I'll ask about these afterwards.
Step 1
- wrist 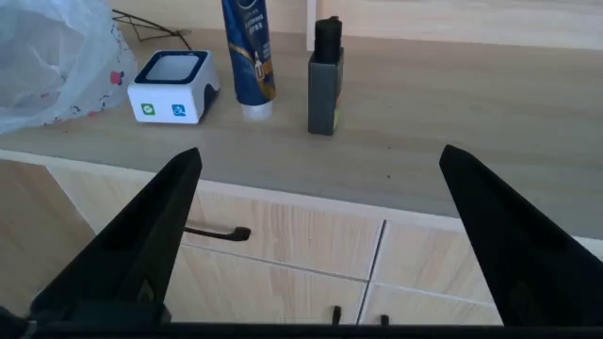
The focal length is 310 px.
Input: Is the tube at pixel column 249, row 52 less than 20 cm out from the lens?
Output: no
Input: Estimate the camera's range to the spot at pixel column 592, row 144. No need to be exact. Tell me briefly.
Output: It's roughly 39 cm from the lens.
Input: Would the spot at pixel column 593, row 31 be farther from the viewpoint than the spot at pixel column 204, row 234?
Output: yes
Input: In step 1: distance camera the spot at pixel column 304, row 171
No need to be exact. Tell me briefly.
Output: Estimated at 37 cm.
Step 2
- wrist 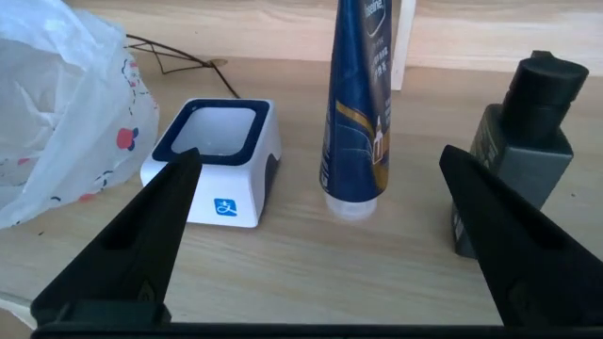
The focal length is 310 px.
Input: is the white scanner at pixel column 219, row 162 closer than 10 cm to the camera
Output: no
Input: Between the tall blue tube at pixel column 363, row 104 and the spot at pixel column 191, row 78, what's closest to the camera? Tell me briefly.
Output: That would be the tall blue tube at pixel column 363, row 104.
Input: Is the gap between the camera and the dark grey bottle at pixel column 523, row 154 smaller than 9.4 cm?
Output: no
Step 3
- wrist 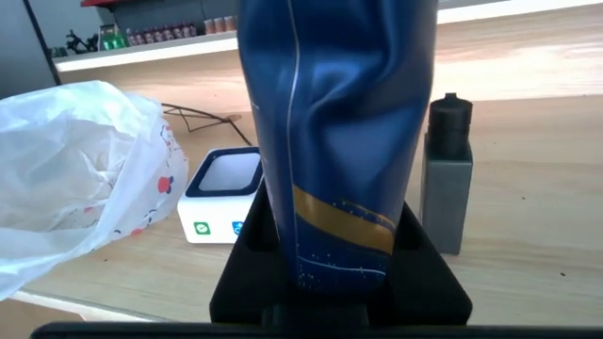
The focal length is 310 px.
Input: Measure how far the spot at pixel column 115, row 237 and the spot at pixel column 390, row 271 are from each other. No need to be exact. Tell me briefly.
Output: 36 cm or so.
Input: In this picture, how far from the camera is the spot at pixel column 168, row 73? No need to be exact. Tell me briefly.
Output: 74 cm or so.
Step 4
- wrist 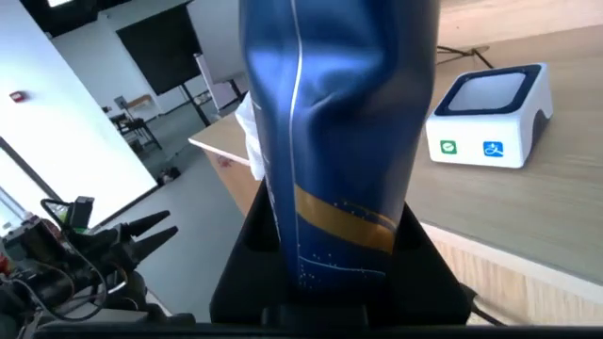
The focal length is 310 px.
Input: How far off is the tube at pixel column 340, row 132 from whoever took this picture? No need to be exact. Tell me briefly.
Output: I'd say 5 cm.
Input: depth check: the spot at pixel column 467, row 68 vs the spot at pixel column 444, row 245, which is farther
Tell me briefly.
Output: The spot at pixel column 467, row 68 is the more distant one.
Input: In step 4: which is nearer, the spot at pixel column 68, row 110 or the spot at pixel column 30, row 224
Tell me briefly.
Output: Going with the spot at pixel column 30, row 224.
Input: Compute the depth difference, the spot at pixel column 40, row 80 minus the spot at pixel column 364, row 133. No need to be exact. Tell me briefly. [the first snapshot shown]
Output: It's 15 cm deeper.
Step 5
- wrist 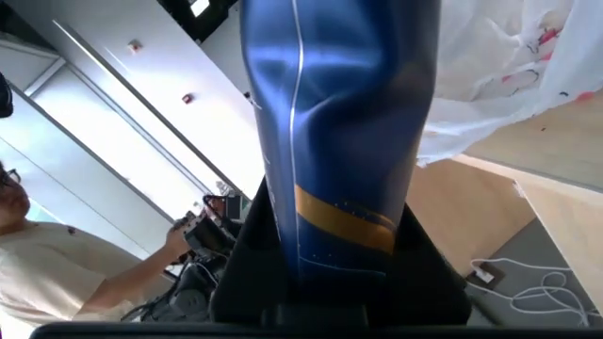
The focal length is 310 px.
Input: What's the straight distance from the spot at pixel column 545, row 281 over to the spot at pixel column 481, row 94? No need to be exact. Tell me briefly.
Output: approx 105 cm
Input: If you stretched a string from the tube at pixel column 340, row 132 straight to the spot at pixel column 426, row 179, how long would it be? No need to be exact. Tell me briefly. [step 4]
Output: My estimate is 34 cm.
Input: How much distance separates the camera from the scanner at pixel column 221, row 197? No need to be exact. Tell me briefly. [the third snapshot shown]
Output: The camera is 31 cm from the scanner at pixel column 221, row 197.
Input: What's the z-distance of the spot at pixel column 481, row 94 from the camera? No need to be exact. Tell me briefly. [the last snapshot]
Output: Close to 45 cm.
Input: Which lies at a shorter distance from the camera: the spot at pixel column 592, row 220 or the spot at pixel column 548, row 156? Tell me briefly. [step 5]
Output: The spot at pixel column 592, row 220 is closer to the camera.
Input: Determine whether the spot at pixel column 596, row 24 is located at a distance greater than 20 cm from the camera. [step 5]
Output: yes
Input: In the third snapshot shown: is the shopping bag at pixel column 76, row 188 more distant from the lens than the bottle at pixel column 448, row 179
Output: yes
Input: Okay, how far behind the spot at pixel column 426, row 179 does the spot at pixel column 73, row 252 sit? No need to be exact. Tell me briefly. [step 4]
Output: The gap is 9 cm.
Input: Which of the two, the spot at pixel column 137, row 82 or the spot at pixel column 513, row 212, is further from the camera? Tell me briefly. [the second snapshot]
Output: The spot at pixel column 137, row 82 sits farther back.
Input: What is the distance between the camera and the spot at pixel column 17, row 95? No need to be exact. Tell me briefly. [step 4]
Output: 252 cm, roughly.
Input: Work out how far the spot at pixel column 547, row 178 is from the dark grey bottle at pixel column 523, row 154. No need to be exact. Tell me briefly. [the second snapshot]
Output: approx 2 cm
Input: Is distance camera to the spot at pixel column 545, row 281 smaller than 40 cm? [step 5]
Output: no
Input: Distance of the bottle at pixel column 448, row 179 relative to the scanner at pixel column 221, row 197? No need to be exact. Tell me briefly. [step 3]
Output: Approximately 21 cm.
